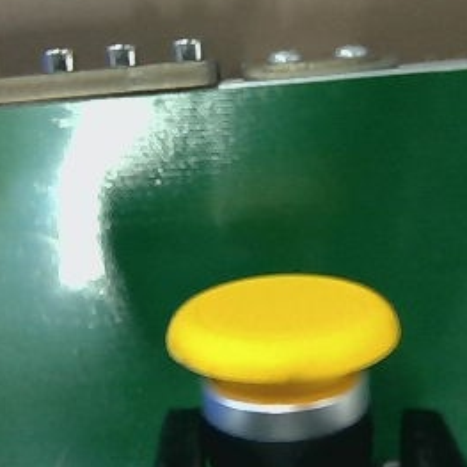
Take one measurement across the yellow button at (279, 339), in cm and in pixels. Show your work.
Physical size ≈ 4.0 cm
Opposite edges: (167, 339), (398, 339)
Size in the image = 398 - 167 = 231 px
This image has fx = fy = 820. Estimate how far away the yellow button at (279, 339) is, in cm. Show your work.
Depth = focal length · physical size / size in the image = 820 · 4.0 / 231 = 14.2 cm
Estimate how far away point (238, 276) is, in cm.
18.4
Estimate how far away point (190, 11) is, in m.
0.242
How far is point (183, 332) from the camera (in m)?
0.138
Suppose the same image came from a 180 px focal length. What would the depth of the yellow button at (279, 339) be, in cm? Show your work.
Depth = focal length · physical size / size in the image = 180 · 4.0 / 231 = 3.1 cm
